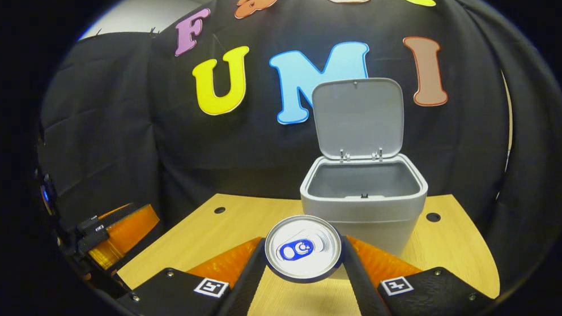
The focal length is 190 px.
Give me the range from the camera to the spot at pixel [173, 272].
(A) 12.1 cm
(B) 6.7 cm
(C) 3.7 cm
B
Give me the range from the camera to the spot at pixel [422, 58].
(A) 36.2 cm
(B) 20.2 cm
A
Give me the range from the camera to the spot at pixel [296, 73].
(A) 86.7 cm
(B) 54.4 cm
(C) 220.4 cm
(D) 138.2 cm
B
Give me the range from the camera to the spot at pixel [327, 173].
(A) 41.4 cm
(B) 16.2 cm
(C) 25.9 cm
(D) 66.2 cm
A
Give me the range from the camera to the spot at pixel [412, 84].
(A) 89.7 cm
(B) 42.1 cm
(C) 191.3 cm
B
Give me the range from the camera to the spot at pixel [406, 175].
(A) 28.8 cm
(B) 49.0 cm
A
